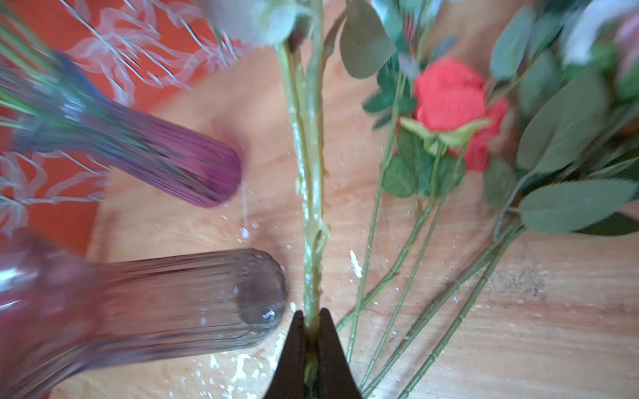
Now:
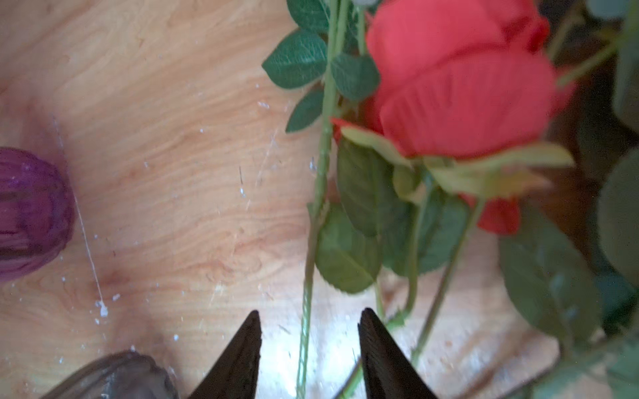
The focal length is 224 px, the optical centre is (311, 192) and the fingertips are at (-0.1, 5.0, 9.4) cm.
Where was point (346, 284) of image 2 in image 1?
[397, 192]
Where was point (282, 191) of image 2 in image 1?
[364, 162]
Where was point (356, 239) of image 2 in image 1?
[404, 172]
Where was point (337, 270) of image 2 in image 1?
[394, 186]
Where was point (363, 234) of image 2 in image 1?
[408, 168]
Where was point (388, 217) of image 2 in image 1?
[421, 163]
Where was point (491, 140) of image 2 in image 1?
[462, 120]
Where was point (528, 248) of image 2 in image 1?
[493, 174]
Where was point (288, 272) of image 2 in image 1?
[363, 204]
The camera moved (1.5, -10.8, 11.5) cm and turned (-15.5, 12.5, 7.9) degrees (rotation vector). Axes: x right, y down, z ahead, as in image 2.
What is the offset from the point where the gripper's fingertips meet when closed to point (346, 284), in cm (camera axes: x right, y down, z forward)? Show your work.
Match in image 1: (397, 192)
Lens distortion: small
With the camera's turn undone = (397, 192) rotated by (15.5, -12.5, -7.9) degrees = (342, 123)
Parallax in y = 123 − 284 = -161 px
Pixels from centre = 123 − 192 = -69 px
Depth = (focal length × move down − pixels from centre × move ahead) / parallax = (224 × (-10.8) − (-69) × 11.5) / (-161) = (-2419.2 − (-793.5)) / (-161) = -1625.7 / (-161) = 10.1 cm
Right of the camera ≈ 1.6 cm
Down from the camera ≈ 3.9 cm
Offset = (right, down, depth) − fingertips = (1.6, 3.9, 10.1) − (-0.1, 5.0, 9.4) = (1.7, -1.1, 0.7) cm
Would the fingertips close on that exact spot? maybe
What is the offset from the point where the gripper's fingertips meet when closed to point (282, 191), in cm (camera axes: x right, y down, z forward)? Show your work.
Match in image 1: (364, 162)
Lens distortion: small
With the camera's turn undone = (364, 162) rotated by (15.5, -12.5, -7.9) degrees = (307, 94)
Parallax in y = 94 − 191 = -97 px
Pixels from centre = 94 − 192 = -98 px
Depth = (focal length × move down − pixels from centre × move ahead) / parallax = (224 × (-10.8) − (-98) × 11.5) / (-97) = (-2419.2 − (-1127)) / (-97) = -1292.2 / (-97) = 13.3 cm
Right of the camera = (x − centre x) × depth / focal length = (282 − 311) × 13.3 / 224 = -1.7 cm
Down from the camera = (y − centre y) × depth / focal length = (191 − 192) × 13.3 / 224 = -0.1 cm
Offset = (right, down, depth) − fingertips = (-1.7, -0.1, 13.3) − (-0.1, 5.0, 9.4) = (-1.6, -5.1, 3.9) cm
Would the fingertips close on that exact spot? no
